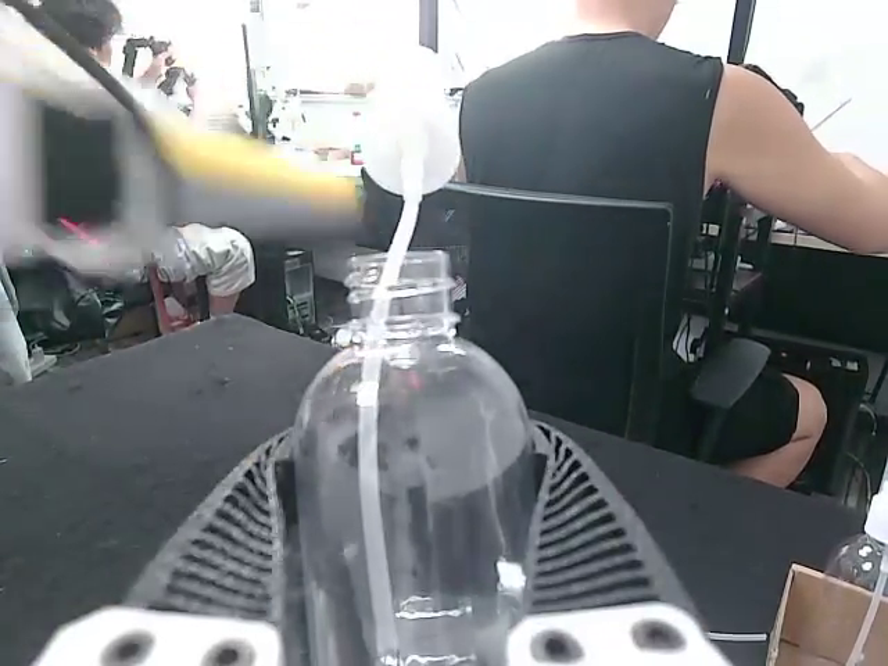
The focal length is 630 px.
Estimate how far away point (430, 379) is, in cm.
12.8
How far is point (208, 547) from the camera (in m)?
0.10
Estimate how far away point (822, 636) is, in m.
0.34
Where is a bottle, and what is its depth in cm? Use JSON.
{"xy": [448, 489], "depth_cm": 12.4}
